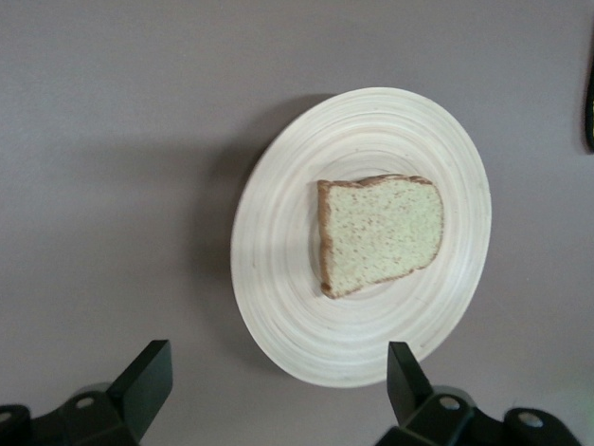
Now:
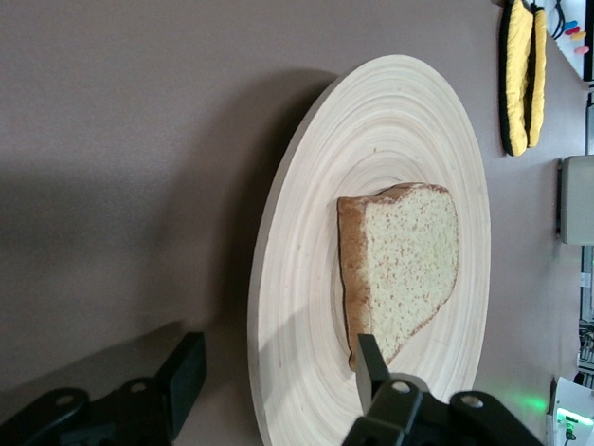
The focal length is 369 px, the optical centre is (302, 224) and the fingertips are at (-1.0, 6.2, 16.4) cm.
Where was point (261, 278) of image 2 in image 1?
[236, 217]
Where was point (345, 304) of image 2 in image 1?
[320, 248]
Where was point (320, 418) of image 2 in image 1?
[286, 310]
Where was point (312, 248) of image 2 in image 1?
[291, 208]
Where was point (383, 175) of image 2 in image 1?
[368, 167]
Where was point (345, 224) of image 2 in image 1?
[320, 197]
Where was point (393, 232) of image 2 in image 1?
[360, 208]
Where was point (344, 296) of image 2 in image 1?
[320, 244]
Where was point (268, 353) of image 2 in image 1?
[243, 256]
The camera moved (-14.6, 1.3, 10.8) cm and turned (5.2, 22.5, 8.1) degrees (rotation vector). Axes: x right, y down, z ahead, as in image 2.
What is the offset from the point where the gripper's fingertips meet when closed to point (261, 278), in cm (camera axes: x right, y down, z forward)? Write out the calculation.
Match in image 1: (236, 217)
Lens distortion: small
Without the rotation = (236, 217) rotated by (-5.2, -22.5, -8.1) degrees = (68, 275)
Shift in x = 68 - 261 = -193 px
Pixels from centre = 68 - 302 = -234 px
Depth = (focal length · move right - pixels from centre · move ahead) / shift = (369 · (-14.6) - (-234) · 10.8) / (-193) = (-5387.4 - (-2527.2)) / (-193) = -2860.2 / (-193) = 14.8 cm
Right of the camera = (x - centre x) · depth / focal length = (261 - 302) · 14.8 / 369 = -1.6 cm
Down from the camera = (y - centre y) · depth / focal length = (278 - 224) · 14.8 / 369 = 2.2 cm
From the fingertips = (right, down, depth) - fingertips = (-1.6, 2.2, 14.8) - (-1.0, 6.2, 16.4) = (-0.6, -4.0, -1.6) cm
Is that point where the fingertips would close? no
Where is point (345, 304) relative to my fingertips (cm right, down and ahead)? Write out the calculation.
Match in image 1: (320, 248)
Lens distortion: small
Without the rotation = (320, 248) rotated by (-5.2, -22.5, -8.1) degrees = (176, 293)
Shift in x = 176 - 345 = -169 px
Pixels from centre = 176 - 302 = -126 px
Depth = (focal length · move right - pixels from centre · move ahead) / shift = (369 · (-14.6) - (-126) · 10.8) / (-169) = (-5387.4 - (-1360.8)) / (-169) = -4026.6 / (-169) = 23.8 cm
Right of the camera = (x - centre x) · depth / focal length = (345 - 302) · 23.8 / 369 = 2.8 cm
Down from the camera = (y - centre y) · depth / focal length = (304 - 224) · 23.8 / 369 = 5.2 cm
From the fingertips = (right, down, depth) - fingertips = (2.8, 5.2, 23.8) - (-1.0, 6.2, 16.4) = (3.8, -1.0, 7.4) cm
Is that point where the fingertips would close? no
